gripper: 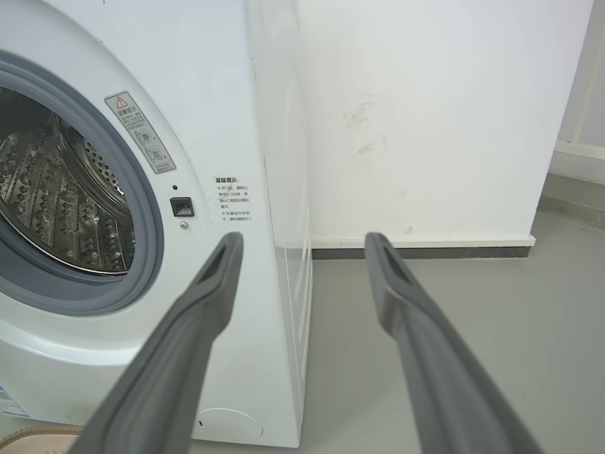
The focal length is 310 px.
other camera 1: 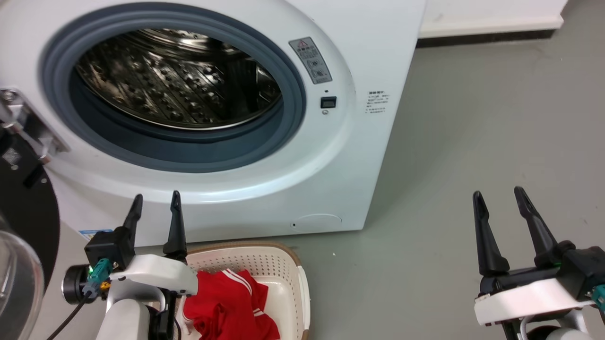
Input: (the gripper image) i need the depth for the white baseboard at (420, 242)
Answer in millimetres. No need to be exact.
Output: approx. 987 millimeters
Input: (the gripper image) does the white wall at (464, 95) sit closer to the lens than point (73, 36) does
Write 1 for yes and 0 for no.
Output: 0
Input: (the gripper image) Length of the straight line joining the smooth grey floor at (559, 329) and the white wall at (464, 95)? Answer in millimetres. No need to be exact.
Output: approx. 621 millimeters
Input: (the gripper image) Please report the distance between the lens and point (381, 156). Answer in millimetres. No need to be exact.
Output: approx. 886 millimeters
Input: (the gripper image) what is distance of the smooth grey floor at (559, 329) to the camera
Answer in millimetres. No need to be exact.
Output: approx. 749 millimeters
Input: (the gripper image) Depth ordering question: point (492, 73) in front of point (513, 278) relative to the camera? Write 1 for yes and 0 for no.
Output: 1
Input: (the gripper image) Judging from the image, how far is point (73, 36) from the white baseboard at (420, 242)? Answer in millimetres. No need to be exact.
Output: approx. 949 millimeters
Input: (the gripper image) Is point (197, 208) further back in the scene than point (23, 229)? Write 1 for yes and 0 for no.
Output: 0
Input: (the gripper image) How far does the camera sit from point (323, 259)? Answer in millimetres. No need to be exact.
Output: approx. 1073 millimeters
